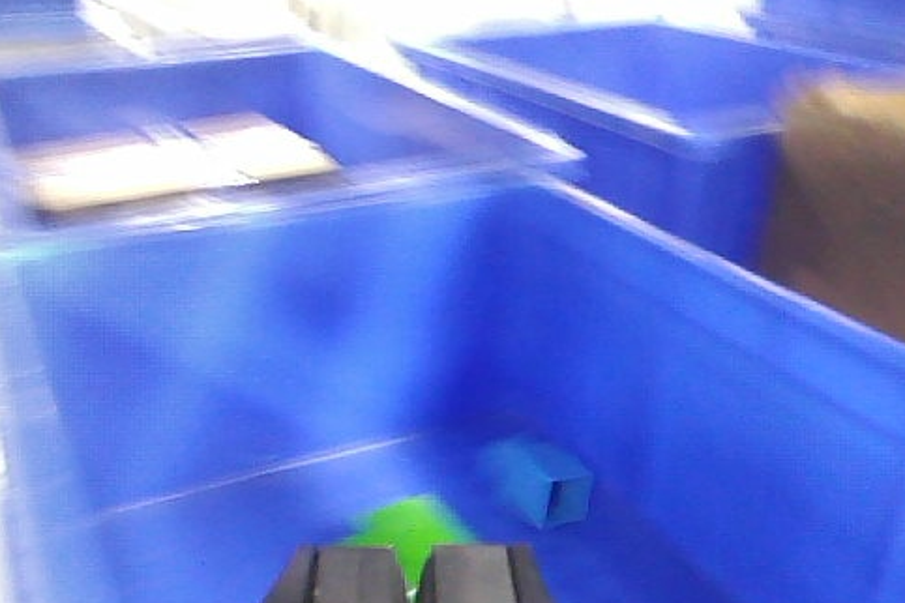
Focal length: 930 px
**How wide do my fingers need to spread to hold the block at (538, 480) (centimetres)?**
4.8

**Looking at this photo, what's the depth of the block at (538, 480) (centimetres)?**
50.8

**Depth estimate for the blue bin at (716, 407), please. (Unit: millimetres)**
444

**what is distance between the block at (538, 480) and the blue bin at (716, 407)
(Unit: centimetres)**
10.8

